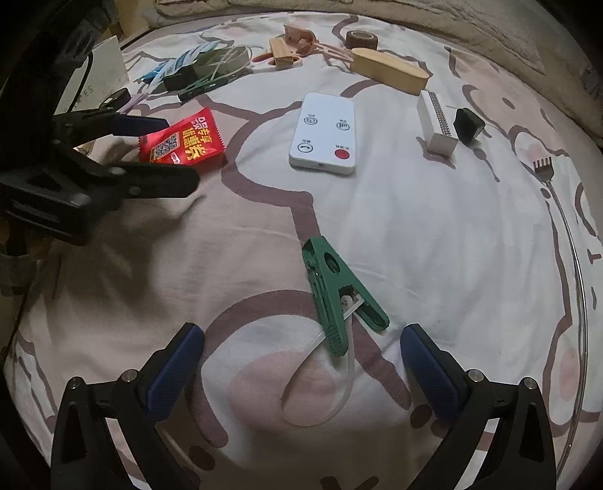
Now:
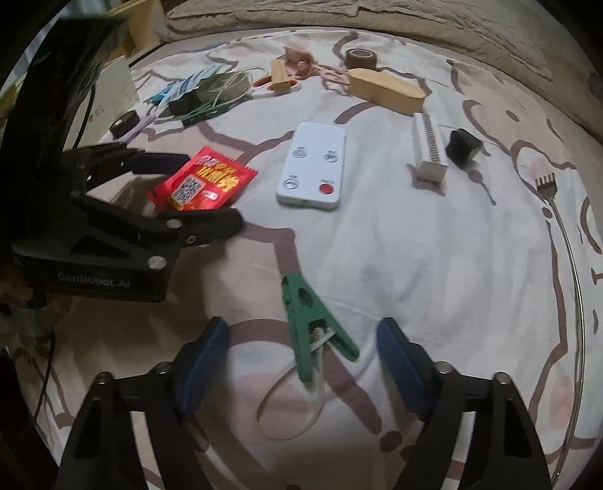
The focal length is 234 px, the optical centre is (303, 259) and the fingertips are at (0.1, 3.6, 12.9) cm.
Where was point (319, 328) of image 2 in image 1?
[346, 296]
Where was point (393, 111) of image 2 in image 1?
[397, 89]
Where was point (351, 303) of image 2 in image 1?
[376, 270]
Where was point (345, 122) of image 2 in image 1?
[352, 96]
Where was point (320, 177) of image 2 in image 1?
[334, 143]
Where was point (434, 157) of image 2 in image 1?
[445, 131]
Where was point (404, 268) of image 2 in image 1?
[424, 235]
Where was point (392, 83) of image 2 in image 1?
[395, 63]
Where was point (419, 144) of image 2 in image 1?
[428, 118]
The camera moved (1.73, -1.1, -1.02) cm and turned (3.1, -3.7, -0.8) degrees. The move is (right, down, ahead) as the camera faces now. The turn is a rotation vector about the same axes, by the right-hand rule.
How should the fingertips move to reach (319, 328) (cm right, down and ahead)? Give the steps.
Match in image 1: (346, 296)
Lens distortion: small
With the camera's turn undone = (346, 296) rotated by (-3.1, 3.7, 0.8) degrees = (362, 310)
Disparity in x = 362 - 319 = 43 px
Pixels from centre = 362 - 303 = 59 px
Depth = (focal length · move right - pixels from centre · move ahead) / disparity = (234 · 1.73 - 59 · (-1.02)) / 43 = (404.82 - (-60.18)) / 43 = 465 / 43 = 10.8 cm
Right of the camera = (x - centre x) · depth / focal length = (319 - 303) · 10.8 / 234 = 0.7 cm
Down from the camera = (y - centre y) · depth / focal length = (328 - 259) · 10.8 / 234 = 3.2 cm
Offset = (right, down, depth) - fingertips = (0.7, 3.2, 10.8) - (0.1, 3.6, 12.9) = (0.6, -0.4, -2.1) cm
Is that point where the fingertips would close? yes
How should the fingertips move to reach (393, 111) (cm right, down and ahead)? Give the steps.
Match in image 1: (397, 89)
Lens distortion: too large to triangulate
Depth ≈ 18.1 cm
Right of the camera ≈ 8.8 cm
Down from the camera ≈ -14.4 cm
Offset = (right, down, depth) - fingertips = (8.8, -14.4, 18.1) - (0.1, 3.6, 12.9) = (8.7, -18.0, 5.2) cm
Is that point where the fingertips would close? no
